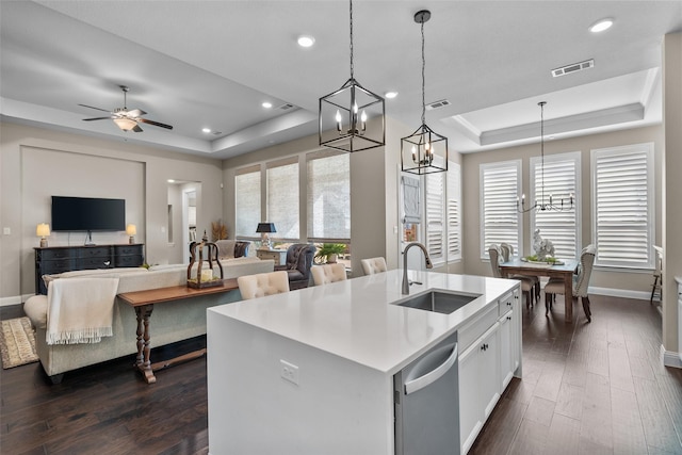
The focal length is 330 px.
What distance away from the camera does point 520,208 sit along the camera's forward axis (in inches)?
268

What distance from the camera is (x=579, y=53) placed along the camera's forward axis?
10.6ft

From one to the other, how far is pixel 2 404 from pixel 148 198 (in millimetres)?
5516

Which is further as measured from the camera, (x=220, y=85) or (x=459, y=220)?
(x=459, y=220)

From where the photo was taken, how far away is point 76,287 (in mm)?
2688

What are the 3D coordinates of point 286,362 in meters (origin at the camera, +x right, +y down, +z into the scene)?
(-0.24, 0.59, 1.44)

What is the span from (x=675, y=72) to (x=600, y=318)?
3139mm

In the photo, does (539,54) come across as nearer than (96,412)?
No

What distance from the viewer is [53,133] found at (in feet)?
20.0

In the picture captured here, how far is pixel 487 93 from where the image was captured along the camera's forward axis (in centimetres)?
422

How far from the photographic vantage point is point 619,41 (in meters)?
3.01

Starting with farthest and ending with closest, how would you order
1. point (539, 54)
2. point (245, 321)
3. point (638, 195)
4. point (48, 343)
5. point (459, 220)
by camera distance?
point (459, 220) → point (638, 195) → point (539, 54) → point (48, 343) → point (245, 321)

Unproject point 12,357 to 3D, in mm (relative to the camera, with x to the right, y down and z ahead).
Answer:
(-3323, 1314, 3338)

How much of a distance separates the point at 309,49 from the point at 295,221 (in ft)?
13.4

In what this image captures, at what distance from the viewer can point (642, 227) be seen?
18.3 ft

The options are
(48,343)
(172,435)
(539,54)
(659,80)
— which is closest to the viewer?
(172,435)

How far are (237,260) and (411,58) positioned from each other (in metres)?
3.06

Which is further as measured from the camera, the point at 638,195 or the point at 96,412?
the point at 638,195

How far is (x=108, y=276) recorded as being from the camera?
2.97 metres

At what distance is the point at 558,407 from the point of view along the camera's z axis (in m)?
2.40

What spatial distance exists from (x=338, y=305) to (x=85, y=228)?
6600mm

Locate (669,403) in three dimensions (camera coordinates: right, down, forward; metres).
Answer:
(2.41, 1.29, 2.42)

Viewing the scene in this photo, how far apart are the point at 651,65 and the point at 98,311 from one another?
5.86 metres
